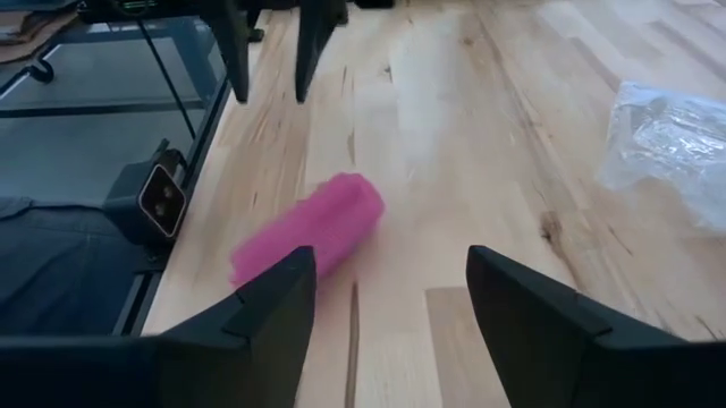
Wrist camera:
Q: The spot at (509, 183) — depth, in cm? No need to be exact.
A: 30
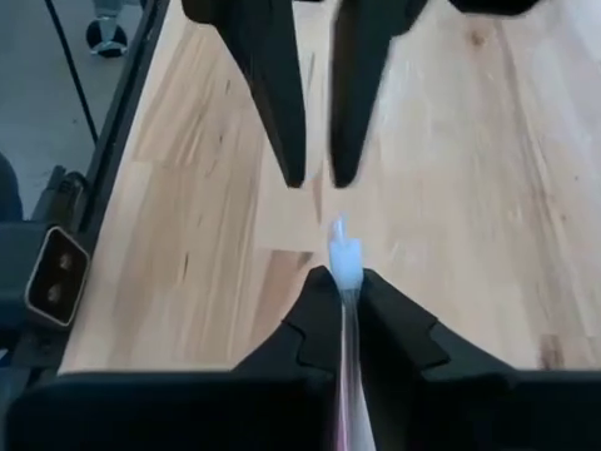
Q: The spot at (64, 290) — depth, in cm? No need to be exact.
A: 22
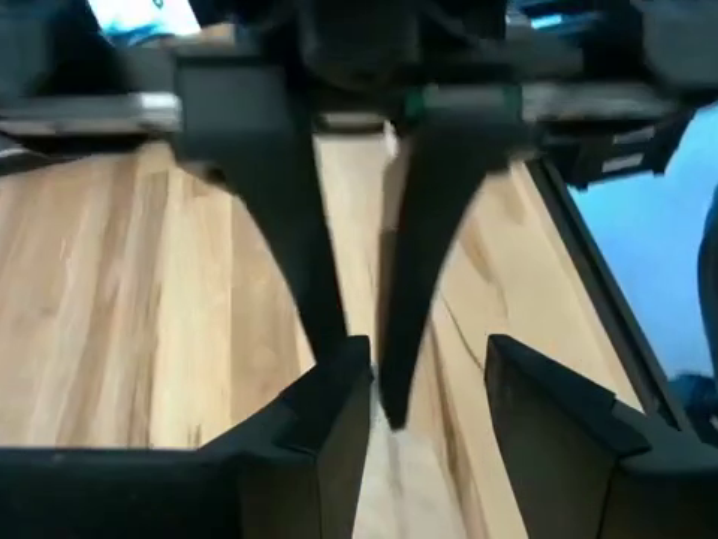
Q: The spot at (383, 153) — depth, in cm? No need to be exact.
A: 39
